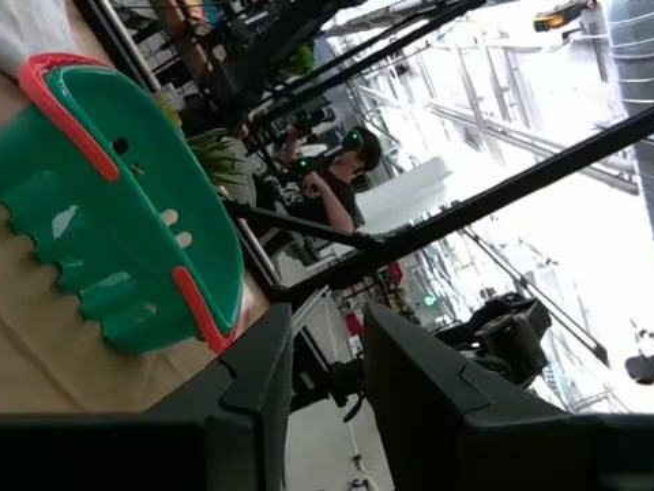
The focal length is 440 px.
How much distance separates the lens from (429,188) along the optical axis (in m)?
4.22

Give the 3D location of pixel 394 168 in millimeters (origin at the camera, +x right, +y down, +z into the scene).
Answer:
(680, -788, 4603)

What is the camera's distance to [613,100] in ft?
10.43

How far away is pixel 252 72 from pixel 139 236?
0.44m

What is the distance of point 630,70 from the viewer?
2.44 m

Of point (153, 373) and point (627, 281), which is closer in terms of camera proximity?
point (153, 373)

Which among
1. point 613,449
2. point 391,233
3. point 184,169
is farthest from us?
point 391,233

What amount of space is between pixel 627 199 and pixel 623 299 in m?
0.84

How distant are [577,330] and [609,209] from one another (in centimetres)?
121.0

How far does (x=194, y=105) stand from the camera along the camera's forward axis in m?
0.68

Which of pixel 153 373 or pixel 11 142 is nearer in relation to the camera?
pixel 11 142

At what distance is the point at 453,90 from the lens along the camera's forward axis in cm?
444.7

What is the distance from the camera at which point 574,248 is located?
3908 mm

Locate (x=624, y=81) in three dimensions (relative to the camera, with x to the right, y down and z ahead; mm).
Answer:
(1602, -886, 2497)

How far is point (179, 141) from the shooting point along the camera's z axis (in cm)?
40.0

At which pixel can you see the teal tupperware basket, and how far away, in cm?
[115, 217], 26.7 cm

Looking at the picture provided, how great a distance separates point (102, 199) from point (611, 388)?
463.3 cm

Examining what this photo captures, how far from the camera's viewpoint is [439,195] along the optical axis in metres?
4.21
